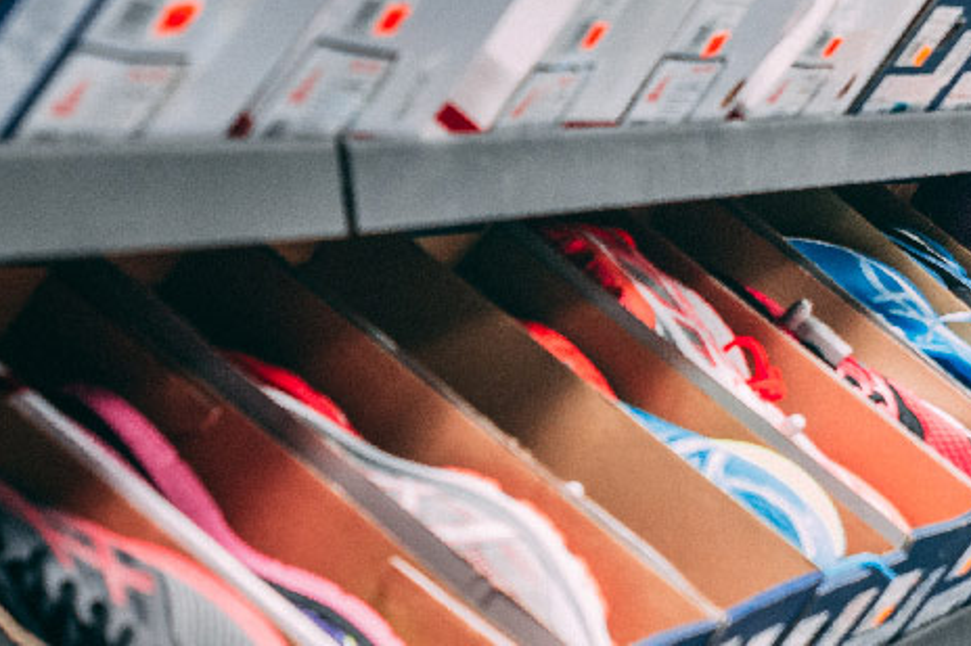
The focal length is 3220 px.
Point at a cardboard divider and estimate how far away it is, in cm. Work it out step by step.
Pixel: (553, 414)
Edges: (333, 243), (775, 586)
Span in the image = sqrt((775 - 333)^2 + (586 - 243)^2) = 559 px
Actual span ≈ 32.1 cm
Distance from the camera = focal length * actual span / span in the image = 3220 * 32.1 / 559 = 184.9 cm
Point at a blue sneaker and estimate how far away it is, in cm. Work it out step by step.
Pixel: (760, 488)
Edges: (624, 406), (844, 542)
Span in the image = sqrt((844 - 624)^2 + (542 - 406)^2) = 259 px
Actual span ≈ 14.9 cm
Distance from the camera = focal length * actual span / span in the image = 3220 * 14.9 / 259 = 185.2 cm
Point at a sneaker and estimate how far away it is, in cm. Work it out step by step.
Pixel: (697, 335)
Edges: (561, 222), (907, 523)
Span in the image = sqrt((907 - 561)^2 + (523 - 222)^2) = 459 px
Actual span ≈ 29.1 cm
Distance from the camera = focal length * actual span / span in the image = 3220 * 29.1 / 459 = 204.1 cm
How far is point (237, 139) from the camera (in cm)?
146.8
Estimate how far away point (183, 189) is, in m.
1.439
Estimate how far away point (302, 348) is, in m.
1.821
